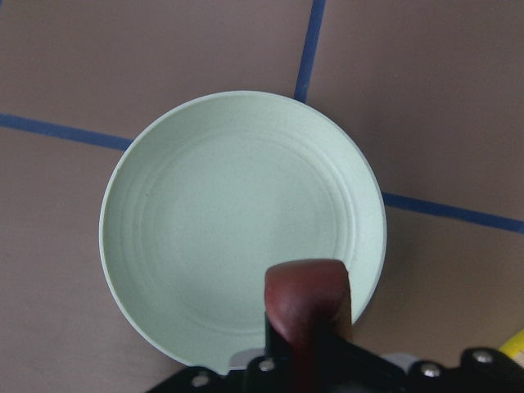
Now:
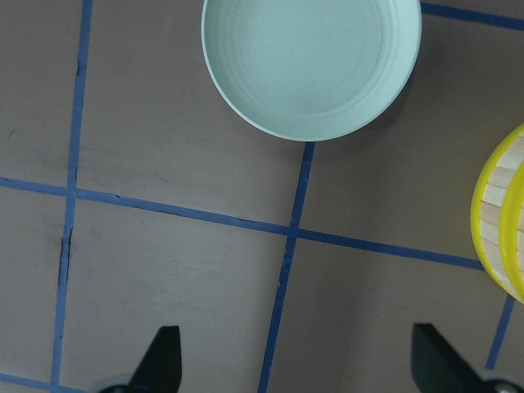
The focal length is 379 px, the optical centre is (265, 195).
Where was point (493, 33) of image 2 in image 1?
[470, 233]
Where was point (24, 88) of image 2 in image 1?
out of view
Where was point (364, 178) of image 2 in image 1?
out of view
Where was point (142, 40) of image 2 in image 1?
[22, 221]
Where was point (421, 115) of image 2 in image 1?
[388, 330]
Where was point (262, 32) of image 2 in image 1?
[185, 221]
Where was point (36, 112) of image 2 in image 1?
out of view
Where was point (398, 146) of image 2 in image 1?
hidden
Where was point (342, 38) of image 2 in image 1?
[288, 233]
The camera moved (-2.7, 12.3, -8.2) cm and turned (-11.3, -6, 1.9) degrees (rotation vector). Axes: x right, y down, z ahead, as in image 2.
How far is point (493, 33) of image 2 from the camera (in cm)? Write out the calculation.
Same point in image 1: (470, 233)
Lens distortion: small
With the camera's turn undone = (470, 233) rotated by (11.3, 6, -1.9) degrees = (525, 150)
Parallax in y = 150 - 33 = 117 px
Pixels from centre = 150 - 195 = -45 px
Depth = (focal length * move down - pixels from centre * move ahead) / parallax = (379 * 12.3 - (-45) * (-8.2)) / 117 = (4661.7 - 369) / 117 = 4292.7 / 117 = 36.7 cm
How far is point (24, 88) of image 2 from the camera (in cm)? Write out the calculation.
Same point in image 1: out of view, so can't triangulate
Depth by eye ~ 39.3 cm
